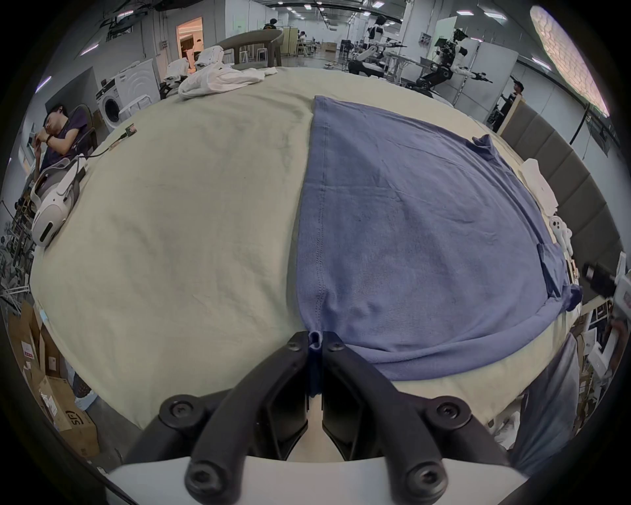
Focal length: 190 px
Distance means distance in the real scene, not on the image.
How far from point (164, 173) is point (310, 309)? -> Roughly 25.2 centimetres.
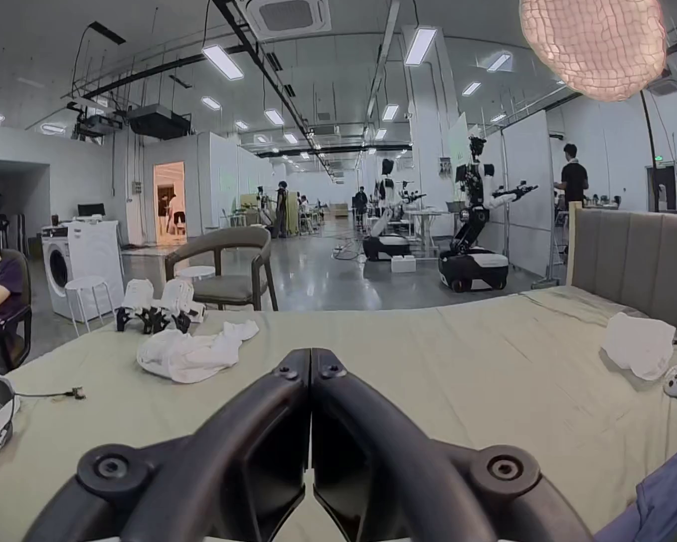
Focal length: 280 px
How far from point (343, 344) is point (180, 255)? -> Roughly 122.5 centimetres.
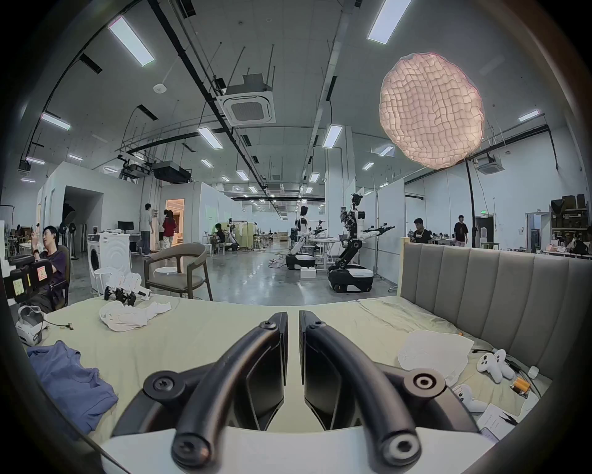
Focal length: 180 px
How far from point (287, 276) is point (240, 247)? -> Roughly 416.4 centimetres.
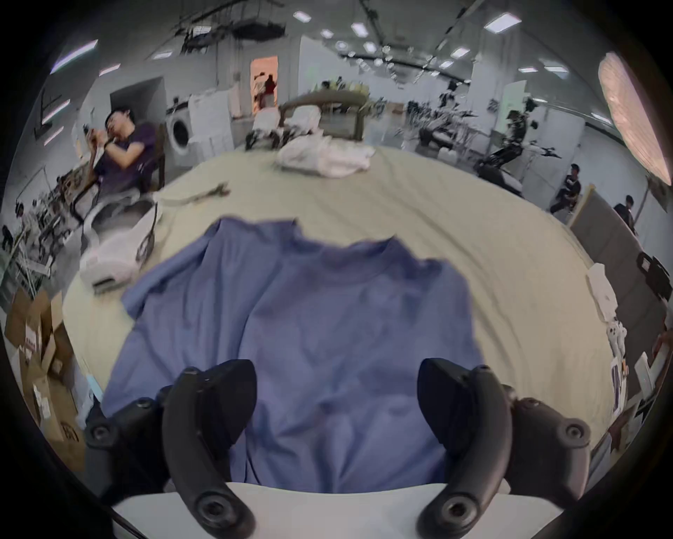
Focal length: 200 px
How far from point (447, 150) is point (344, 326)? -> Roughly 363.4 centimetres.
